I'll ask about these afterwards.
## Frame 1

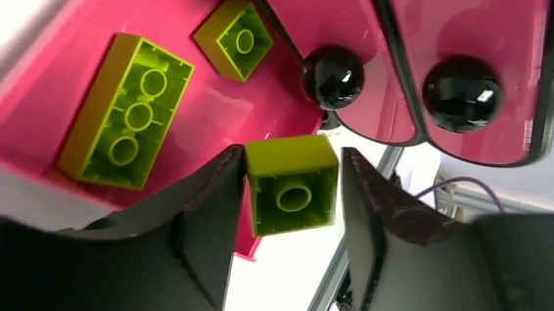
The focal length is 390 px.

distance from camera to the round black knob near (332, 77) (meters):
0.173
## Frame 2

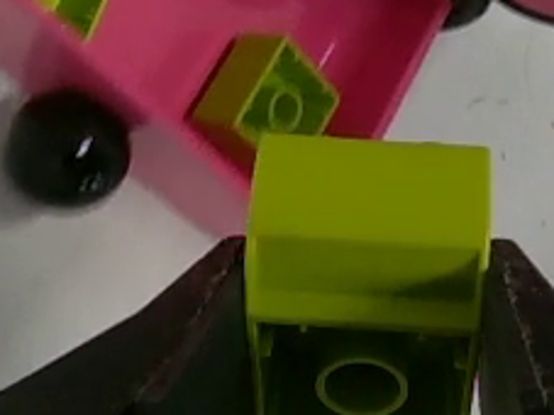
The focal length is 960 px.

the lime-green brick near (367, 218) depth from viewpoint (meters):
0.128
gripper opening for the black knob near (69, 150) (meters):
0.028
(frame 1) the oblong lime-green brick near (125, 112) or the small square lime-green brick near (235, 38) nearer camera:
oblong lime-green brick
